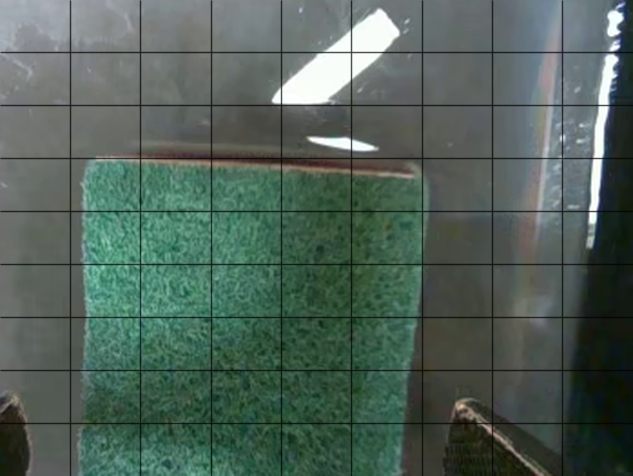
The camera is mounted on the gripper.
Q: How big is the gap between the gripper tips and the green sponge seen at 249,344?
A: Something like 1.5 cm.
